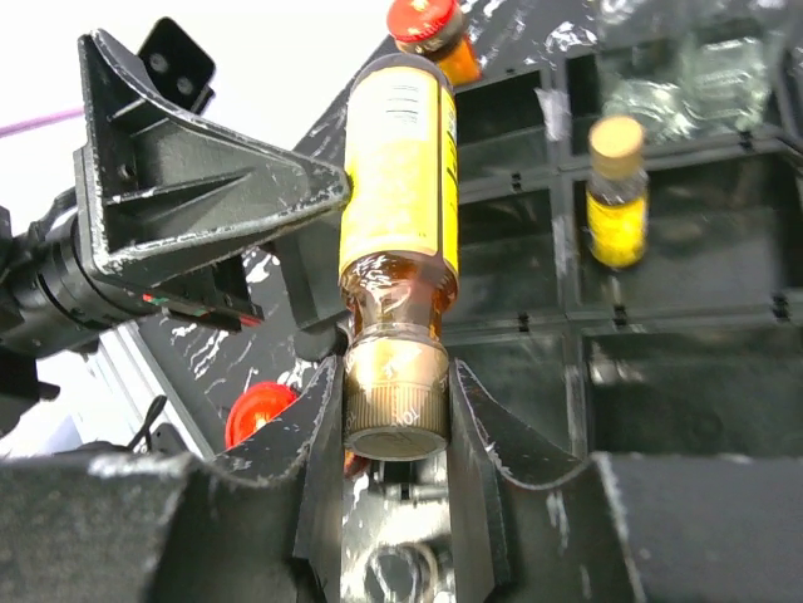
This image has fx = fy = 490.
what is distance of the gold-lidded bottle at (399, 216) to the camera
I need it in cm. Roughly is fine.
about 15 centimeters
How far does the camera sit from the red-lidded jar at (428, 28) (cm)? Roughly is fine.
about 42 centimeters
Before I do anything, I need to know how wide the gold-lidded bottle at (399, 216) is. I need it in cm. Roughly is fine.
about 4 centimeters
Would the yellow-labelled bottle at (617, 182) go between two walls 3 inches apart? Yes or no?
yes
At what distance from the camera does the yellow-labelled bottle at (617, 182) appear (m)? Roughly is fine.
about 0.30 meters
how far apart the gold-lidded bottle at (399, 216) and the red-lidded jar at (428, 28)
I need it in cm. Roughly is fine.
about 34 centimeters
